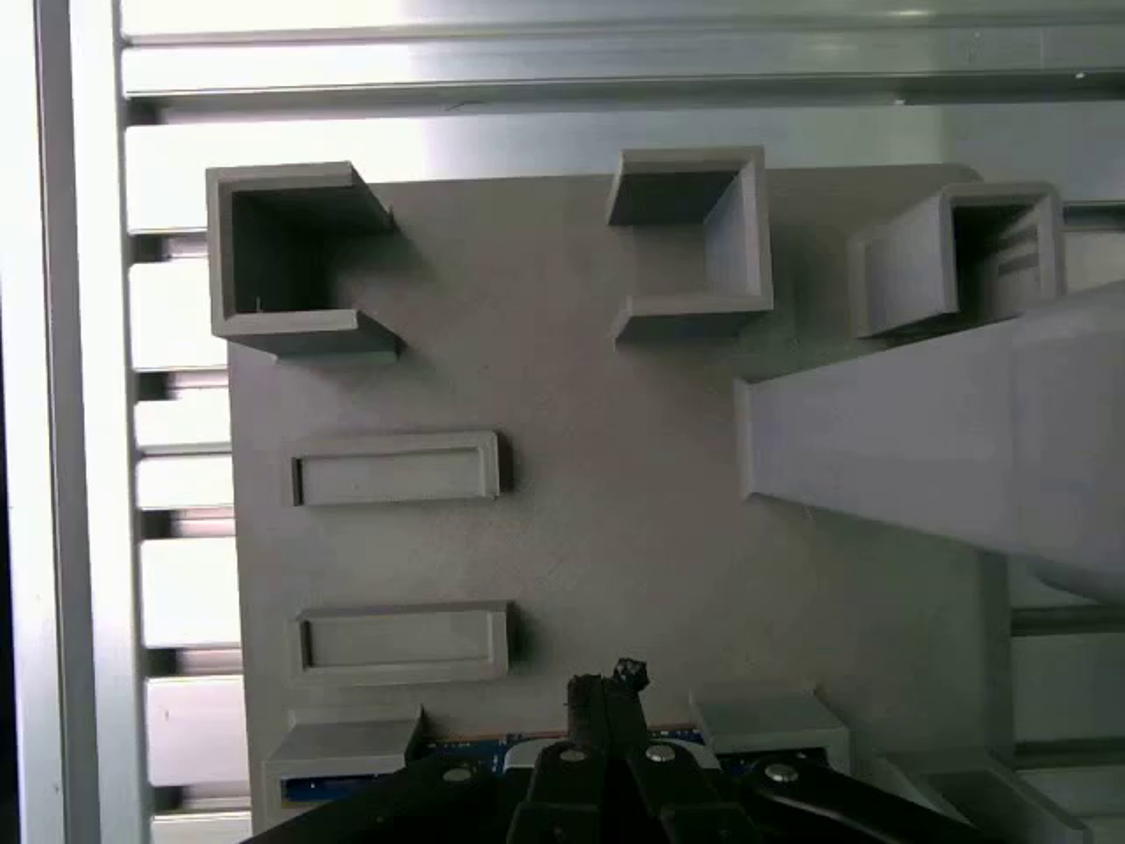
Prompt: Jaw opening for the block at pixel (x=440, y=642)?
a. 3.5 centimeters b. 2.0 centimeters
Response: b.

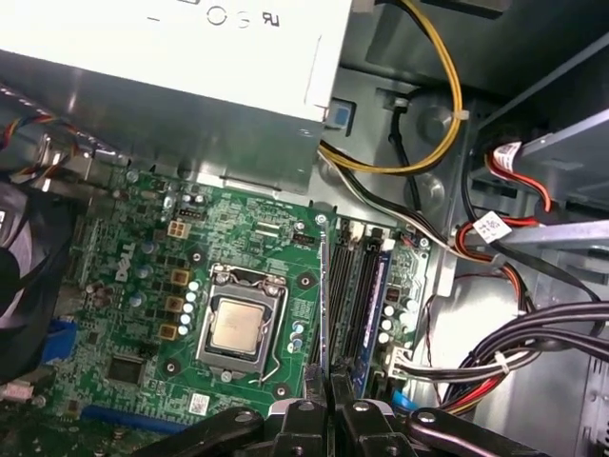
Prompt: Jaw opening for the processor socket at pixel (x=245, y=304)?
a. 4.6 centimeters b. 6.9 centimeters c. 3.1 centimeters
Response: a.

